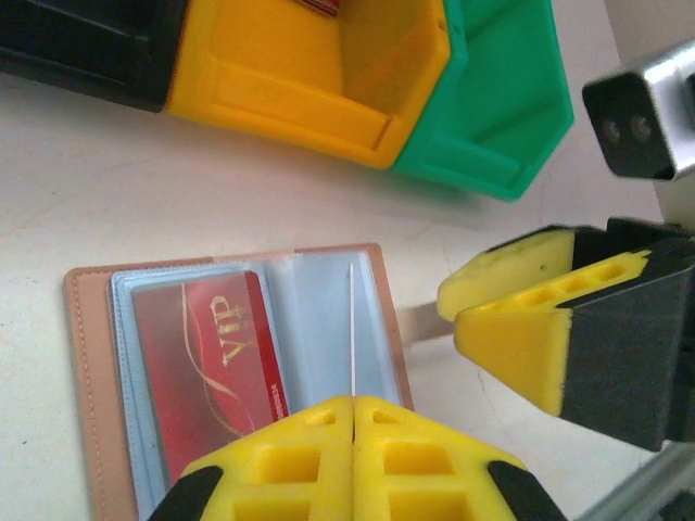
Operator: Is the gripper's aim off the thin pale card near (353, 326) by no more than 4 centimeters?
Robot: no
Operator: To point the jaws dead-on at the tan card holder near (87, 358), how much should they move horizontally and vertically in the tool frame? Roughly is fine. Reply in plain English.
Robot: Shift 10 centimeters to the left and 3 centimeters down.
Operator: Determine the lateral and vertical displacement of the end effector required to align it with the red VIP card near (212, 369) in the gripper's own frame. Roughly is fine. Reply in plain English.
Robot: The sideways and vertical offset from the gripper's axis to the red VIP card near (212, 369) is 6 centimeters to the left and 5 centimeters down.
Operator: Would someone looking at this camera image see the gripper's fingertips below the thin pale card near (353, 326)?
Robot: Yes.
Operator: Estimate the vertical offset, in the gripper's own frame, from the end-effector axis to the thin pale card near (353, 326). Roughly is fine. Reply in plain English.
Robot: For the arm to point straight at the thin pale card near (353, 326), its up/down shift in gripper coordinates is 6 centimeters down.
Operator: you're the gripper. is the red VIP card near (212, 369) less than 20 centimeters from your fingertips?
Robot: yes
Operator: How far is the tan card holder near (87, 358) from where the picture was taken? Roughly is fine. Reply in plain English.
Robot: Roughly 16 centimeters from the viewpoint.
